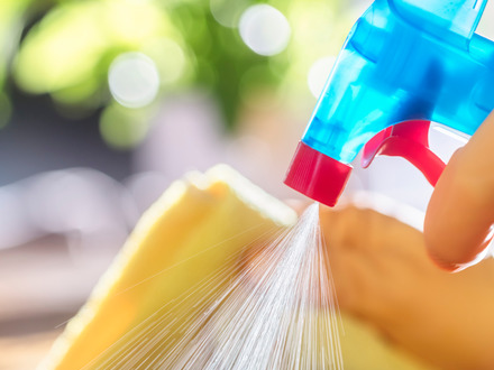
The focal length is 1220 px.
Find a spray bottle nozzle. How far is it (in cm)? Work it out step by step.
Position in the image: (317, 175)
Edges: (292, 159), (342, 191)
Size in pixels = √((342 - 292)² + (191 - 159)²) = 59 px
Physical size ≈ 2.0 cm
Depth = focal length · physical size / size in pixels = 1220 · 2.0 / 59 = 41.4 cm
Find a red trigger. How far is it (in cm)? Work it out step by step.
Position in the image: (405, 148)
Edges: (372, 138), (444, 163)
Size in pixels = √((444 - 372)² + (163 - 138)²) = 76 px
Physical size ≈ 2.6 cm
Depth = focal length · physical size / size in pixels = 1220 · 2.6 / 76 = 41.7 cm
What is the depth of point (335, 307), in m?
0.49
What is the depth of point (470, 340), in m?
0.47
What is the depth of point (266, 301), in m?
0.48
